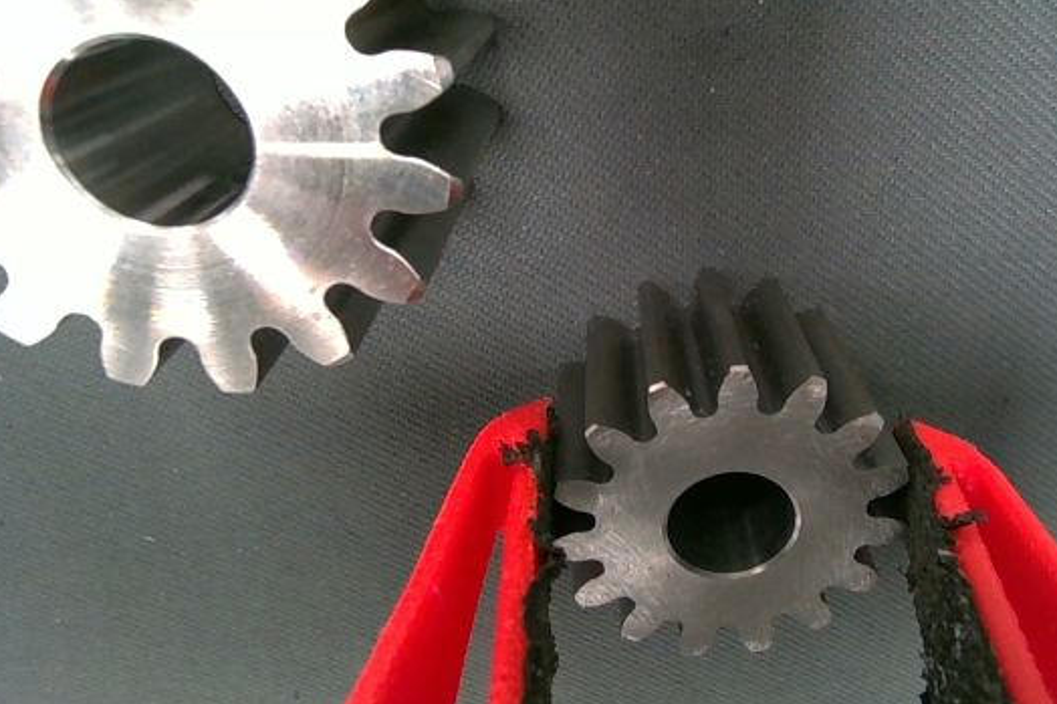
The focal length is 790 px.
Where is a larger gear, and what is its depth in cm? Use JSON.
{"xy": [154, 214], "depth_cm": 6.9}
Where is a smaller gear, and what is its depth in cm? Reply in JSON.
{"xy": [686, 473], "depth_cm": 8.4}
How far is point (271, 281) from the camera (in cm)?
7.0
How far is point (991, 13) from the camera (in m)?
0.094
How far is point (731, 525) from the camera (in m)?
0.095
